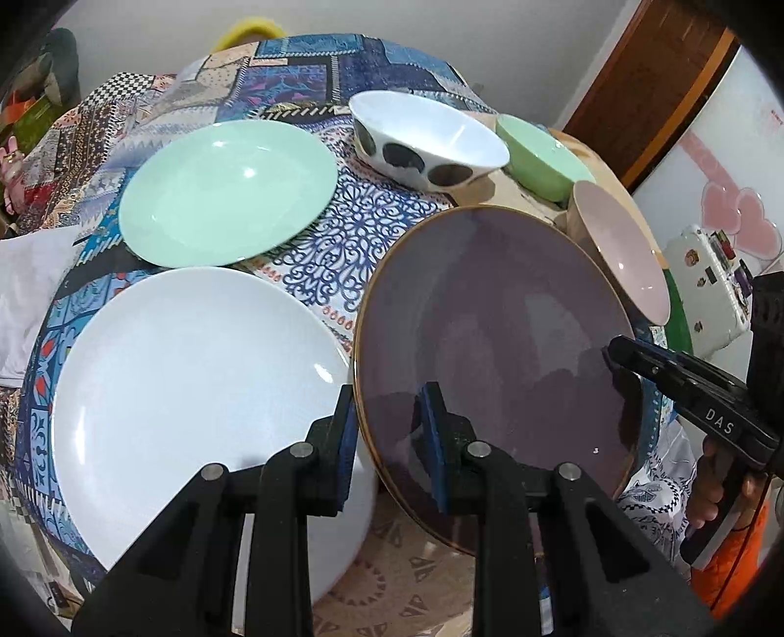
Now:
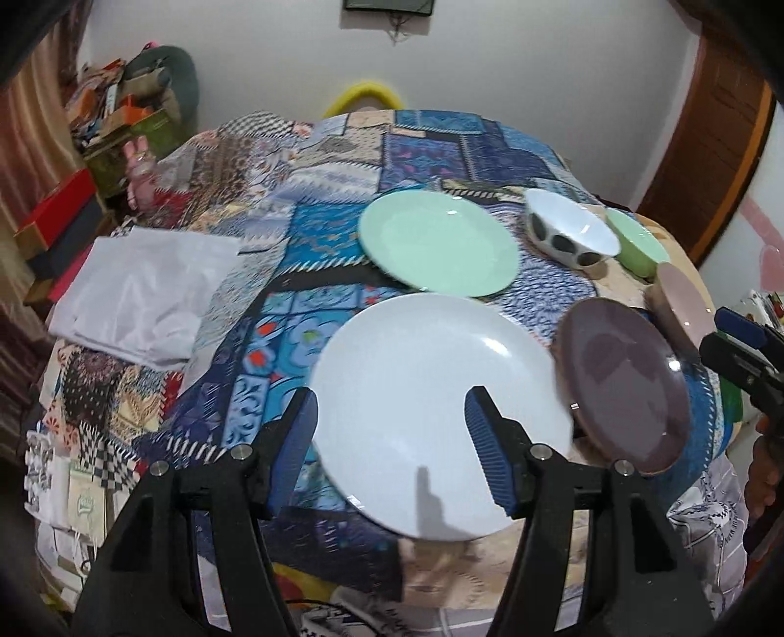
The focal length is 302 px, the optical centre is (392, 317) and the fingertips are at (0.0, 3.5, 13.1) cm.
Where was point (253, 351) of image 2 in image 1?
[39, 378]
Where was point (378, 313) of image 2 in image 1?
[106, 316]
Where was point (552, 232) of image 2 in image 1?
[382, 139]
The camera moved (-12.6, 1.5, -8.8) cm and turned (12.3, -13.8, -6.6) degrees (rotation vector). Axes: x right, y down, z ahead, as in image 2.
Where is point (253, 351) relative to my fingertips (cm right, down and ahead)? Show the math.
In image 1: (39, 378)
Lens distortion: too large to triangulate
Depth ≈ 23.7 cm
Right of the camera ≈ -11.9 cm
Down from the camera ≈ 2.9 cm
From the fingertips = (right, down, depth) - fingertips = (-11.9, 2.9, 23.7) - (0.0, 3.5, 13.1) = (-11.9, -0.6, 10.6) cm
If I closed now, would that point be between the fingertips? no
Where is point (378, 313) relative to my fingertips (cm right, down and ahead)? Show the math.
In image 1: (106, 316)
Lens distortion: too large to triangulate
Depth ≈ 24.1 cm
Right of the camera = (x - centre x) · depth / focal length = (378 - 392) · 24.1 / 302 = -1.1 cm
Down from the camera = (y - centre y) · depth / focal length = (313 - 317) · 24.1 / 302 = -0.3 cm
From the fingertips = (right, down, depth) - fingertips = (-1.1, -0.3, 24.1) - (0.0, 3.5, 13.1) = (-1.1, -3.8, 11.0) cm
If I closed now, would that point be between the fingertips? no
